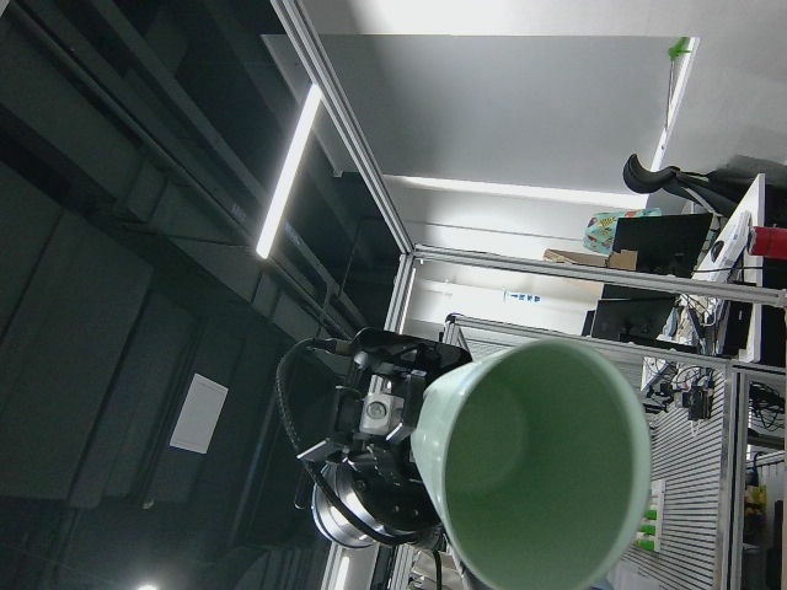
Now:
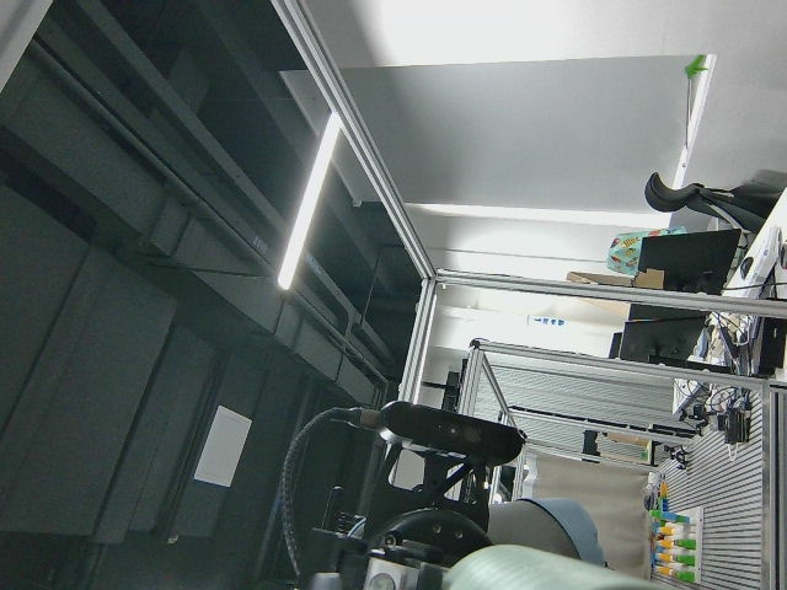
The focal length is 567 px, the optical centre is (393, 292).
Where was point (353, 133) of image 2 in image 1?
[332, 102]
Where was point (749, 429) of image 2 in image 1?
[711, 407]
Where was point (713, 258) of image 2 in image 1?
[685, 241]
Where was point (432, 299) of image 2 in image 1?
[410, 273]
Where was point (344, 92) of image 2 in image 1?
[324, 61]
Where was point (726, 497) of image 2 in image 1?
[686, 470]
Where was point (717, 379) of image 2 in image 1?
[683, 358]
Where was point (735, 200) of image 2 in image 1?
[710, 185]
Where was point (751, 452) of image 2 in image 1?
[712, 429]
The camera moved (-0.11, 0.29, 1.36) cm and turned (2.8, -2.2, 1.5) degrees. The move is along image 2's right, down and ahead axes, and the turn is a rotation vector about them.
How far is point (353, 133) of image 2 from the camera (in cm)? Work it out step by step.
In image 1: (332, 102)
Lens distortion: small
Corrected for the turn = (332, 102) rotated by (-2.8, 2.2, -1.5) degrees = (350, 134)
Parallax in x = 350 - 353 = -3 px, too small to triangulate
Depth ≈ 97.0 cm
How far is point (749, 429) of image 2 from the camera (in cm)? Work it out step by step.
In image 1: (711, 407)
Lens distortion: small
Corrected for the turn = (711, 407) rotated by (-2.8, 2.2, -1.5) degrees = (747, 430)
Parallax in x = 747 - 749 = -2 px, too small to triangulate
Depth ≈ 182.4 cm
